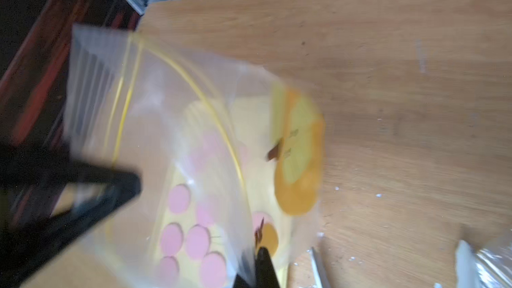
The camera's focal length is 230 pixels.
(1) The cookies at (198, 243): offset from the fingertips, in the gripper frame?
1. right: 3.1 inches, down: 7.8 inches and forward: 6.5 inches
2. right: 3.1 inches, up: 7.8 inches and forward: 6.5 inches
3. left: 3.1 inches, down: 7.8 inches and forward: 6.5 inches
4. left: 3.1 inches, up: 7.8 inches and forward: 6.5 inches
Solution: 3.
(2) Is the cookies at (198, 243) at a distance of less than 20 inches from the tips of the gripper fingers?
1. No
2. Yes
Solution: 2.
